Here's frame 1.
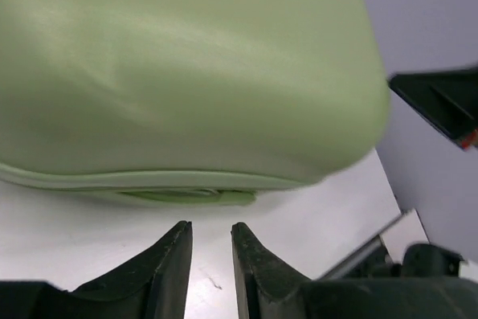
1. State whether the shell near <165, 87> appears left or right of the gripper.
left
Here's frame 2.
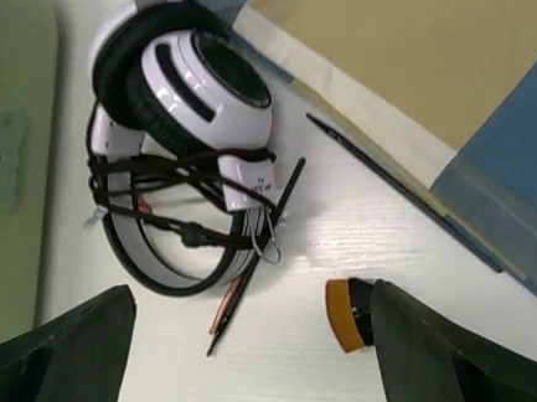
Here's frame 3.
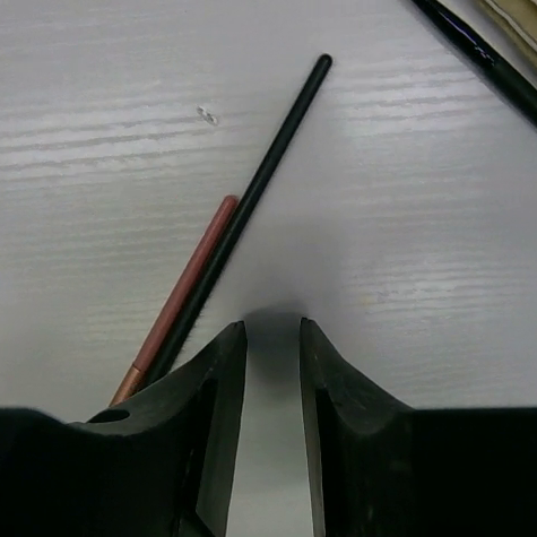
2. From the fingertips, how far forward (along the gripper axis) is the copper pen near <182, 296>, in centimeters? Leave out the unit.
0.8
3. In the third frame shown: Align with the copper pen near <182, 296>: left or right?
left
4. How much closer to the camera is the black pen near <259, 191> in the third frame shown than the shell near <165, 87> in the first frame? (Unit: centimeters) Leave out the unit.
3.6
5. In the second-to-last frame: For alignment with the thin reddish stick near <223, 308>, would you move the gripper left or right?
left
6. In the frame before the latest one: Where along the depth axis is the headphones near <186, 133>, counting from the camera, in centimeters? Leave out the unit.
29.8
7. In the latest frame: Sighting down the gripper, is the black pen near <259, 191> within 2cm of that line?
No.
